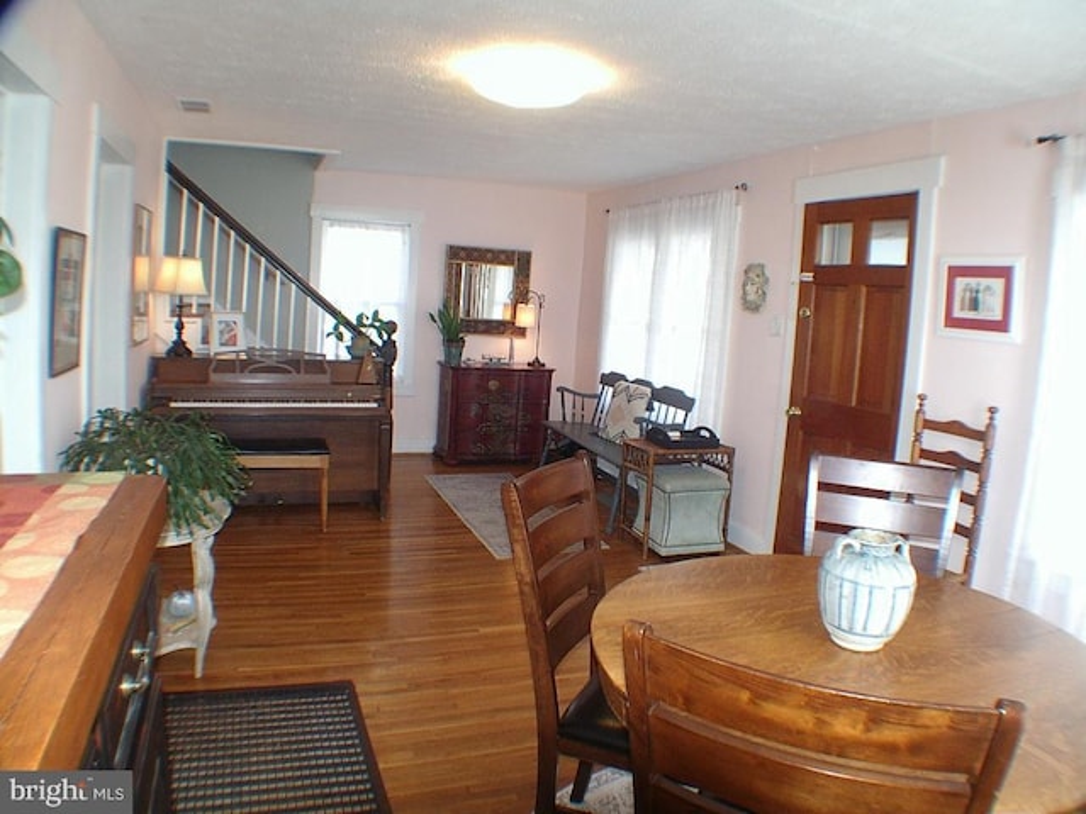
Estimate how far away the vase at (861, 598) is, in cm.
155.9
